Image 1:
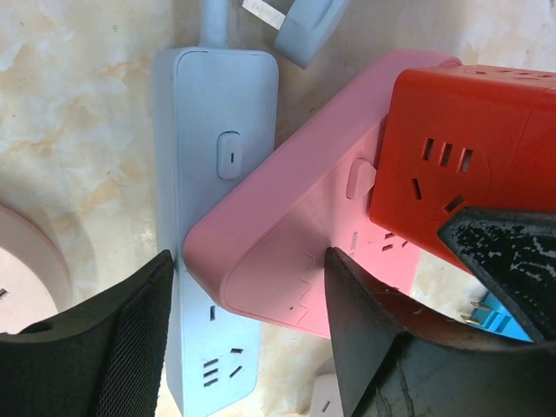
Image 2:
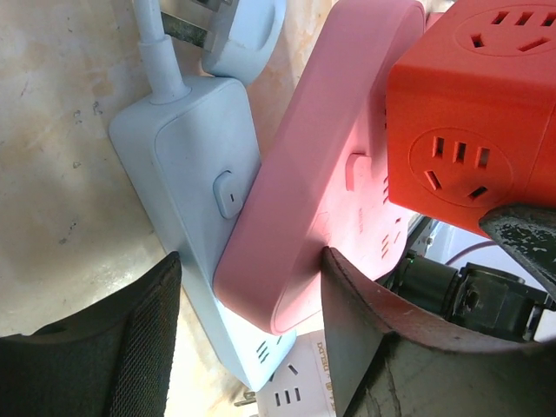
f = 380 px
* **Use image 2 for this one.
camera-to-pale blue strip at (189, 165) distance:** 4.6 inches
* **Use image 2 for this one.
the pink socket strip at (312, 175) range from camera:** 5.1 inches
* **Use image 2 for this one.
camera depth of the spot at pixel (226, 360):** 8.1 inches
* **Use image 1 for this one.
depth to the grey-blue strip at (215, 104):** 5.2 inches
